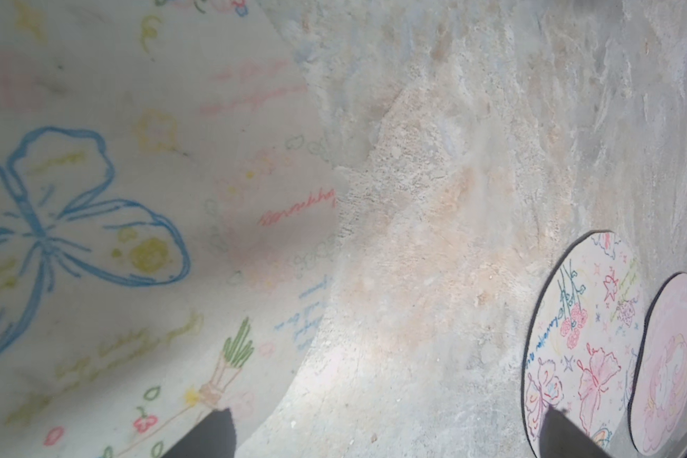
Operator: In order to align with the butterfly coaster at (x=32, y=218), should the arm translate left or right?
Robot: Left.
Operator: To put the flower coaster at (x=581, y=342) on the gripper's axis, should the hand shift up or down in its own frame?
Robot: Down.
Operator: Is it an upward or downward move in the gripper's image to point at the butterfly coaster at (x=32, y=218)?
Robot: Up.
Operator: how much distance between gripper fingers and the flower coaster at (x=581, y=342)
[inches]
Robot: 8.6 in.
